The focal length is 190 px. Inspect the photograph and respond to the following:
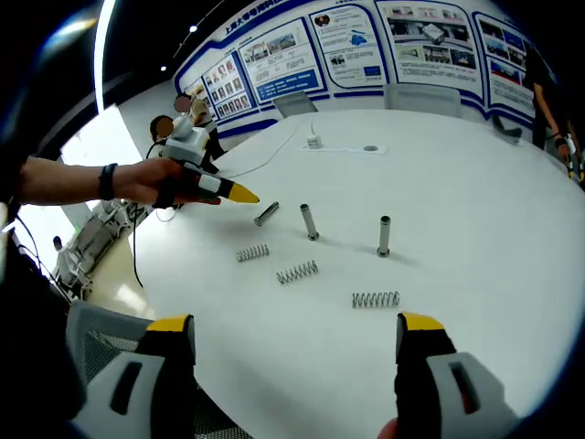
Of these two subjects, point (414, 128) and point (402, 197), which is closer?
point (402, 197)

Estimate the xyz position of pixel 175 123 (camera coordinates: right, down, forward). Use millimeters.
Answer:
(-189, -163, 227)

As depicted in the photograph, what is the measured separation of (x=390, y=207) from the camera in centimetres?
28.4

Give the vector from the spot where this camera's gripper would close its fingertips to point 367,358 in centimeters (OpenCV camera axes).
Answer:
(6.5, 6.5, 1.8)

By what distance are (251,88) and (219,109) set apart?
1.018 m

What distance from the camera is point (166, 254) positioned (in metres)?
0.367

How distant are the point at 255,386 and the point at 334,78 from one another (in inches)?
96.88

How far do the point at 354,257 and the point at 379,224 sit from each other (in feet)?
0.230

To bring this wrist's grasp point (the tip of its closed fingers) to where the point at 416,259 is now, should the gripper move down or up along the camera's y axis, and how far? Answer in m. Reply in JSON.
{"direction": "up", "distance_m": 0.021}

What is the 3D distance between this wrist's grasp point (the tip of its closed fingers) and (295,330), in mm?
81

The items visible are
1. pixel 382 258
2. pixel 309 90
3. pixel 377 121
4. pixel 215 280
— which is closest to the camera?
pixel 382 258

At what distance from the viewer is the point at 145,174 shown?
0.696 feet

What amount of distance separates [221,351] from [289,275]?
0.133 meters

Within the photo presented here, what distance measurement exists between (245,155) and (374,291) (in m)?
0.691

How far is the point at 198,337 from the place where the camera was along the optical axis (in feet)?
0.666

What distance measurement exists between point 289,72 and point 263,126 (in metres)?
1.075

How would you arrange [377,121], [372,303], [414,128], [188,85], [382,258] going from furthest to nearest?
[188,85], [377,121], [414,128], [382,258], [372,303]

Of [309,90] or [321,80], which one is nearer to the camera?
[321,80]

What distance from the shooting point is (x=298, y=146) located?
0.600 meters

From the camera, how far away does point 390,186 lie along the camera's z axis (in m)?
0.324

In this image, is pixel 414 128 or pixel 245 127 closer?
pixel 414 128

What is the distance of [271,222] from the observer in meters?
0.339

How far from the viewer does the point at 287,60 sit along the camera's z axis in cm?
175.4

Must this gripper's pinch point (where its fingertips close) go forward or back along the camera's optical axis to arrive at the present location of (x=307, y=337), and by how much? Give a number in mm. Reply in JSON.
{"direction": "forward", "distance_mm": 53}

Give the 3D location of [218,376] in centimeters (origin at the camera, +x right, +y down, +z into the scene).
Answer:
(-8.9, 17.3, 15.9)

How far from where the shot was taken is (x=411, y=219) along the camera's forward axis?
252 mm

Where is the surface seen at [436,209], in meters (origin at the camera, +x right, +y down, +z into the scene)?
(0.225, -0.027, 0.249)
